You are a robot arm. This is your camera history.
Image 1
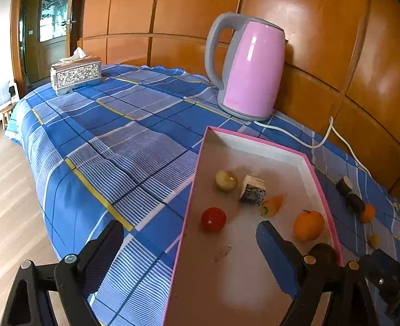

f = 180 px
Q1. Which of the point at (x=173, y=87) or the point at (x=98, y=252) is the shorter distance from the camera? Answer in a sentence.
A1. Of the point at (x=173, y=87) and the point at (x=98, y=252), the one in front from the camera's view is the point at (x=98, y=252).

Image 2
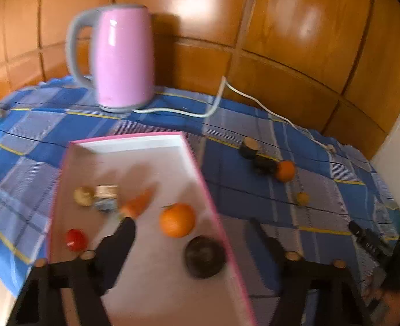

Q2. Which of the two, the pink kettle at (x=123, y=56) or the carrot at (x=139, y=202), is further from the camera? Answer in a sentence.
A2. As for the pink kettle at (x=123, y=56) and the carrot at (x=139, y=202), the farther away is the pink kettle.

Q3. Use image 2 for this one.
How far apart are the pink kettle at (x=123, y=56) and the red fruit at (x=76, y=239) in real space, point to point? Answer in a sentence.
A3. From the pink kettle at (x=123, y=56) to the red fruit at (x=76, y=239) it is 32.1 cm.

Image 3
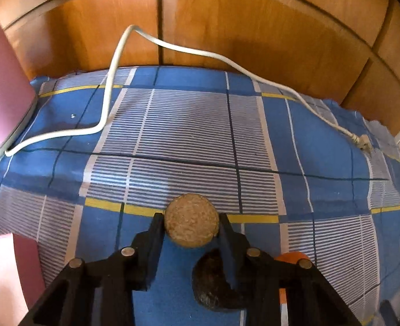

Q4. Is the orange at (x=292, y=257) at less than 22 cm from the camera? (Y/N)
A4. Y

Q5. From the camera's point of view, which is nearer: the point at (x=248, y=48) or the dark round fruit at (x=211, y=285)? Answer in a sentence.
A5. The nearer to the camera, of the point at (x=248, y=48) and the dark round fruit at (x=211, y=285), is the dark round fruit at (x=211, y=285).

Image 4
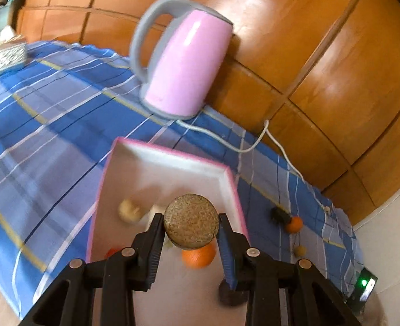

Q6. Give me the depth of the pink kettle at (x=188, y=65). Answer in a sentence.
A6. From the lens, the pink kettle at (x=188, y=65) is about 29.1 cm away.

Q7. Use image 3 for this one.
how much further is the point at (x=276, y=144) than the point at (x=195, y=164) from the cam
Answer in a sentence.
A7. Compared with the point at (x=195, y=164), the point at (x=276, y=144) is farther from the lens by 2.9 cm.

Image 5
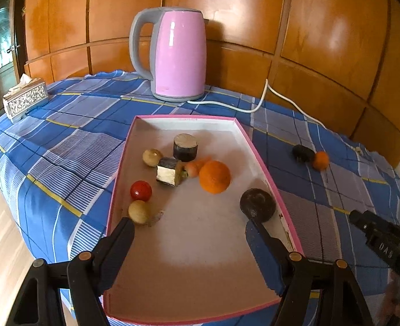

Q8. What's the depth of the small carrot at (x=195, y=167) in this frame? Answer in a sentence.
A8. In this image, the depth of the small carrot at (x=195, y=167) is roughly 22.5 cm.

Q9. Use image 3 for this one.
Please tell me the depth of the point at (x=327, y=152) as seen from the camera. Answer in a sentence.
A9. The point at (x=327, y=152) sits 18.1 cm from the camera.

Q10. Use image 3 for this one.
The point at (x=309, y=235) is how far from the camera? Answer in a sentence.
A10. The photo places the point at (x=309, y=235) at a depth of 13.3 cm.

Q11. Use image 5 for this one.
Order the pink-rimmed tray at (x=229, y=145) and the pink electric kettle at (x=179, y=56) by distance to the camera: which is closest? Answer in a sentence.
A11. Comparing the pink-rimmed tray at (x=229, y=145) and the pink electric kettle at (x=179, y=56), the smaller distance from the camera belongs to the pink-rimmed tray.

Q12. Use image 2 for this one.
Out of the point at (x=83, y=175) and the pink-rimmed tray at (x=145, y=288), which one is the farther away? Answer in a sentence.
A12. Of the point at (x=83, y=175) and the pink-rimmed tray at (x=145, y=288), the more remote from the camera is the point at (x=83, y=175).

